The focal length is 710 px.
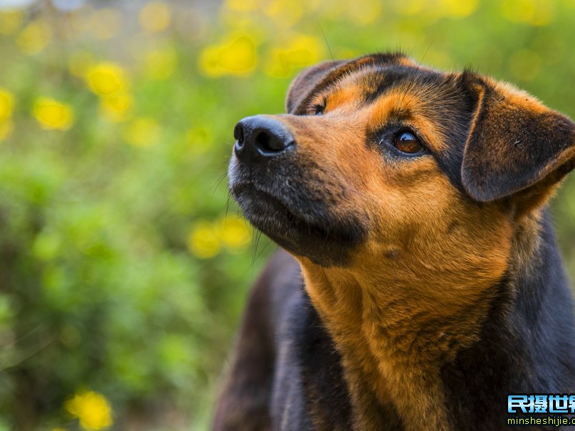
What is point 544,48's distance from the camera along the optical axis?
295 inches

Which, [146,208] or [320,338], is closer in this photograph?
[320,338]

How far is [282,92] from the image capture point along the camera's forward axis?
631 cm

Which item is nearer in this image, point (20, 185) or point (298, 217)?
point (298, 217)

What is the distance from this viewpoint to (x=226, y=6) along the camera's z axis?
8.59m

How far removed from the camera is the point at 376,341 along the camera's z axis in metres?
3.08

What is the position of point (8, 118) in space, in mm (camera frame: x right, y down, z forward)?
(-1988, -693, 5012)

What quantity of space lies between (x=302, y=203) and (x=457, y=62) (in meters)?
5.22

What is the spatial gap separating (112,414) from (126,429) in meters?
0.47

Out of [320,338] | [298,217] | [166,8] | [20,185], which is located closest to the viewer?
[298,217]

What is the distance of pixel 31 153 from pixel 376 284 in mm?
2989

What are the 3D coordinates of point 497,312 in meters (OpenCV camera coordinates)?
(0.88, 0.41, 2.98)

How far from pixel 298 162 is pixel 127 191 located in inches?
126

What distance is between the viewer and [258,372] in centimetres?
431

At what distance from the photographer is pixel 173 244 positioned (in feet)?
20.4

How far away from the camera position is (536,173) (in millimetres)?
2729

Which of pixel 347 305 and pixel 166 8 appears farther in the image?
pixel 166 8

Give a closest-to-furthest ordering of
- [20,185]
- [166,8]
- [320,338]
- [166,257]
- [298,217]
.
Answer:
[298,217], [320,338], [20,185], [166,257], [166,8]

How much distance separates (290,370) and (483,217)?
47.9 inches

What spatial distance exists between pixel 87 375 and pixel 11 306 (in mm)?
696

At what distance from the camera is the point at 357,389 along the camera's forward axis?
312 centimetres

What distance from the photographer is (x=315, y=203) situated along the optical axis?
275 cm

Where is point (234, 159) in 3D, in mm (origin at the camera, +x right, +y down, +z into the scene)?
(-214, -226, 2850)
